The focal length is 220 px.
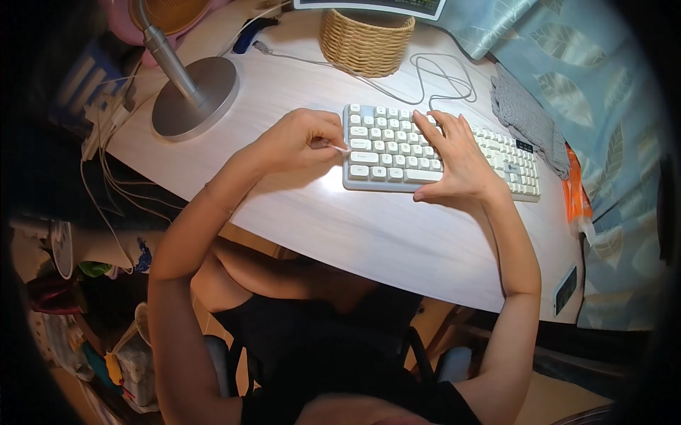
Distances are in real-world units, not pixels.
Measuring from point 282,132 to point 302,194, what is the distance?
0.294 feet

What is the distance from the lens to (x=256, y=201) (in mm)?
271

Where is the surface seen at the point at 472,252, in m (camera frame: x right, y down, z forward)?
(0.204, 0.067, 0.292)

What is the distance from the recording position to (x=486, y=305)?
0.29 meters

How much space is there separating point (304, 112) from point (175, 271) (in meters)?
0.25

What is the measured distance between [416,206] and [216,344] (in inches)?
17.14

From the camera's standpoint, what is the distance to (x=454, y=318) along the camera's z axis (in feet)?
3.38

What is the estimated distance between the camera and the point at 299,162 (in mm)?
233

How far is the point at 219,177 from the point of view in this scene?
0.727ft

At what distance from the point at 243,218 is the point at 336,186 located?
0.428ft

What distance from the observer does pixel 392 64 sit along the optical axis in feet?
1.01

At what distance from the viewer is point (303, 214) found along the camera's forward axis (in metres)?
0.28

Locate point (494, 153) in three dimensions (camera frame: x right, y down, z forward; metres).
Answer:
(0.267, -0.099, 0.305)

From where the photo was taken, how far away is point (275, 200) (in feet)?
0.90

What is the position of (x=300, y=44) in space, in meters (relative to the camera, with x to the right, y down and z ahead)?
(-0.081, -0.321, 0.327)

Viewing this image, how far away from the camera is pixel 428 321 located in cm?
99.3

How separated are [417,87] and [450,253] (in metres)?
0.29
